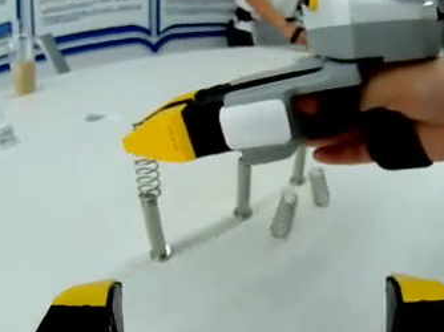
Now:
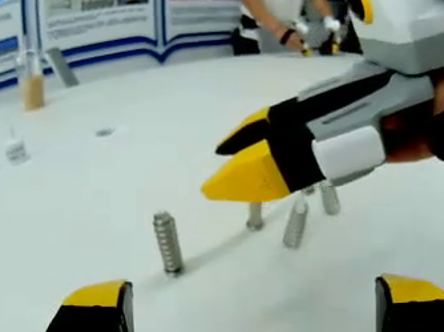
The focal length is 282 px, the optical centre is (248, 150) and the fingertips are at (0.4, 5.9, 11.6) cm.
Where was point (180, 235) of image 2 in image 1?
[162, 220]
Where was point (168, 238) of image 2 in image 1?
[152, 222]
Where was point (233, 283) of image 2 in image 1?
[219, 270]
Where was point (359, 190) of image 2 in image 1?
[349, 184]
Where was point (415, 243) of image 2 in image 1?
[406, 239]
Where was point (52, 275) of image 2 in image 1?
[38, 262]
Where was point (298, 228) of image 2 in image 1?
[286, 218]
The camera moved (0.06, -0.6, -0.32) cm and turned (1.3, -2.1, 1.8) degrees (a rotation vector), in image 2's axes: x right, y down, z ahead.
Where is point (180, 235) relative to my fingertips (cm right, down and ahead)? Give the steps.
Same point in image 1: (162, 220)
Lens distortion: small
Without the rotation = (162, 220) rotated by (-1.3, 2.1, -1.8) degrees = (175, 229)
Shift in y = 229 - 235 = -6 px, too small to triangulate
Estimated depth: about 24.2 cm
Right of the camera: about -6.2 cm
Down from the camera: about 7.7 cm
Offset = (right, down, depth) - fingertips = (-6.2, 7.7, 24.2) - (0.4, 5.9, 11.6) = (-6.6, 1.8, 12.6) cm
Between the fingers? no
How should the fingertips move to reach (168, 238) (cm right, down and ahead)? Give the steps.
Same point in image 1: (152, 222)
Lens distortion: small
Without the rotation = (152, 222) rotated by (-1.3, 2.1, -1.8) degrees = (165, 231)
Shift in y = 231 - 238 = -7 px, too small to triangulate
Estimated depth: about 18.6 cm
Right of the camera: about -5.7 cm
Down from the camera: about 6.2 cm
Offset = (right, down, depth) - fingertips = (-5.7, 6.2, 18.6) - (0.4, 5.9, 11.6) = (-6.1, 0.3, 7.0) cm
Between the fingers? no
